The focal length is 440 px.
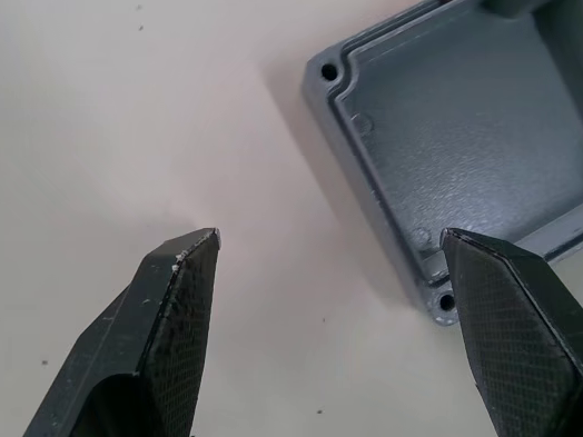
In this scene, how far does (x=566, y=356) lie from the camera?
0.192ft

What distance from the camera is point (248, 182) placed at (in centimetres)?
11.9

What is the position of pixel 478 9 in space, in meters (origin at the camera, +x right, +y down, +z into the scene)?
(0.051, -0.057, 0.117)

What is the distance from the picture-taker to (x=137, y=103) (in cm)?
11.6

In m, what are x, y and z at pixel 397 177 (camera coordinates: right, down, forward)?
(0.029, -0.011, 0.119)

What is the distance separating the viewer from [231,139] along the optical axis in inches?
4.67

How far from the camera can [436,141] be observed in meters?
0.119

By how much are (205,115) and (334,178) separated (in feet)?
0.128

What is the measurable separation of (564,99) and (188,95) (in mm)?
105

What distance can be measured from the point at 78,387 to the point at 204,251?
34mm

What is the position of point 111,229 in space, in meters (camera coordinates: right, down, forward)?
(-0.047, 0.003, 0.115)

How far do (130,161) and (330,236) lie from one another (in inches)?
2.26

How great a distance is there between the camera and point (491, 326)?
0.077 m

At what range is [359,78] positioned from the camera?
4.55 inches

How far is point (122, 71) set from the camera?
116 mm

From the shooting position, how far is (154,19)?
0.381 ft

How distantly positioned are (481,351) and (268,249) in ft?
0.191
